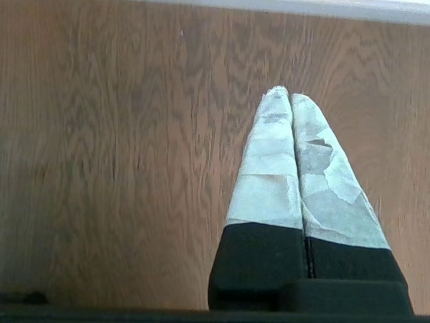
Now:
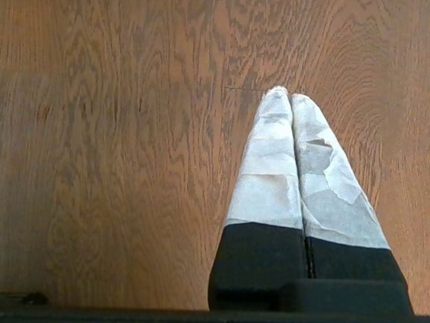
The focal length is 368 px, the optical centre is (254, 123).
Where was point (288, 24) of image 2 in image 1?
[287, 81]
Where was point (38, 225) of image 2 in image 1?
[36, 284]
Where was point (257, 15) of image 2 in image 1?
[256, 72]
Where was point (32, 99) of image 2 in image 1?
[29, 157]
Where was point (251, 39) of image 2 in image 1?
[250, 96]
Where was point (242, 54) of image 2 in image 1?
[241, 112]
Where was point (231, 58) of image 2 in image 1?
[230, 116]
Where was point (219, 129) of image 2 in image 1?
[218, 187]
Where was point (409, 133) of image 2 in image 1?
[409, 190]
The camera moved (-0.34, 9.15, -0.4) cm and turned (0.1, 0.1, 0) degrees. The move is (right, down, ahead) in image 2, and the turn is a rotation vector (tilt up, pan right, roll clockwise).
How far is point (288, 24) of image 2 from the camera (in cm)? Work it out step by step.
In image 1: (287, 81)
Lens distortion: small
Without the rotation = (287, 81) rotated by (-0.1, -0.1, 0) degrees = (286, 82)
Shift in y = 82 − 24 = 58 px
Pixels from centre = 82 − 123 = -41 px
Depth = (focal length × move down − pixels from centre × move ahead) ÷ shift = (368 × 9.15 − (-41) × (-0.4)) ÷ 58 = (3367.2 − 16.4) ÷ 58 = 3350.8 ÷ 58 = 57.8 cm
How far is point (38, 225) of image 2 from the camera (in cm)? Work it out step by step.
In image 1: (36, 284)
Lens distortion: small
Without the rotation = (36, 284) rotated by (-0.1, -0.1, 0) degrees = (35, 285)
Shift in y = 285 − 225 = 60 px
Pixels from centre = 285 − 123 = 162 px
Depth = (focal length × move down − pixels from centre × move ahead) ÷ shift = (368 × 9.15 − 162 × (-0.4)) ÷ 60 = (3367.2 − (-64.8)) ÷ 60 = 3432 ÷ 60 = 57.2 cm
